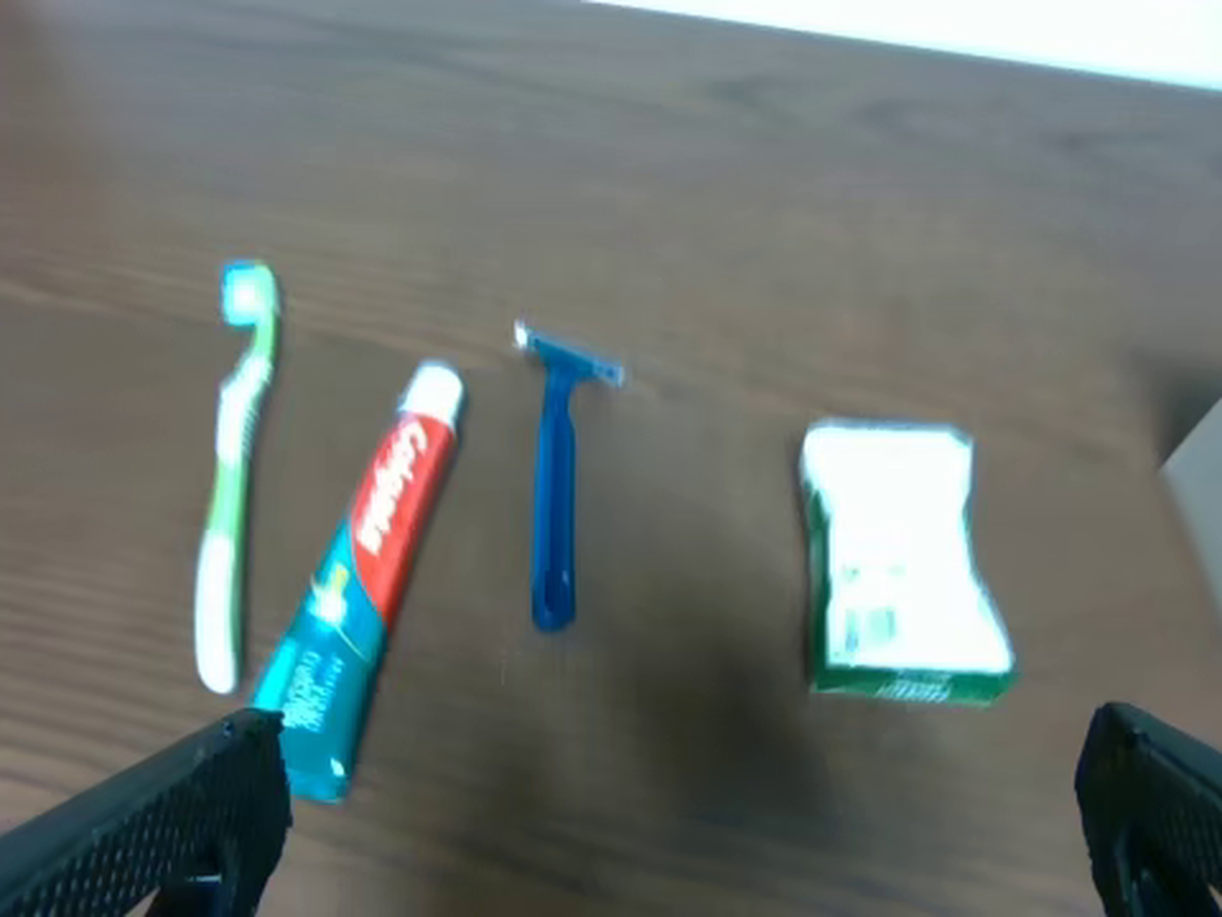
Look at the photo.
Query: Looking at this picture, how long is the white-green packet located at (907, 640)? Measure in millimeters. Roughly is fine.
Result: about 90 millimeters
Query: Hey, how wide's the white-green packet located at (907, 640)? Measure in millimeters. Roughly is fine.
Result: about 48 millimeters
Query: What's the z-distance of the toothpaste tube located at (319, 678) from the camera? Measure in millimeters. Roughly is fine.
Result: about 228 millimeters
